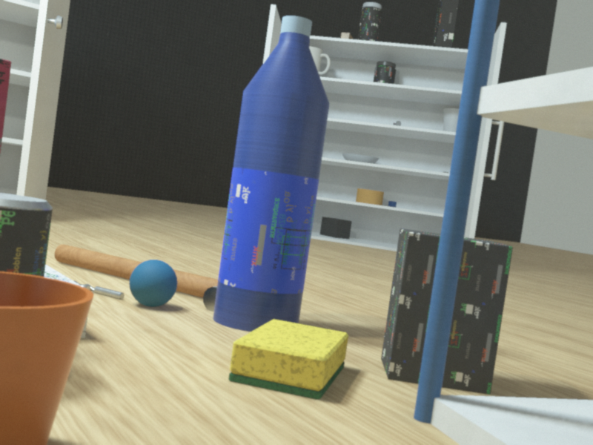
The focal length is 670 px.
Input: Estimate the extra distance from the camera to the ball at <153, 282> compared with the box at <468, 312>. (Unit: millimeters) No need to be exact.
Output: 143
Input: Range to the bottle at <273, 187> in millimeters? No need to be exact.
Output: 636
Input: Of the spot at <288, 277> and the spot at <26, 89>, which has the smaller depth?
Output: spot at <288, 277>
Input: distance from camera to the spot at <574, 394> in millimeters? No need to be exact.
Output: 571
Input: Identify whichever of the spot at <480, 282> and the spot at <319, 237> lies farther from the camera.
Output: spot at <319, 237>
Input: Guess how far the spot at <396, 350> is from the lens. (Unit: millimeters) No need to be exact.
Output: 534
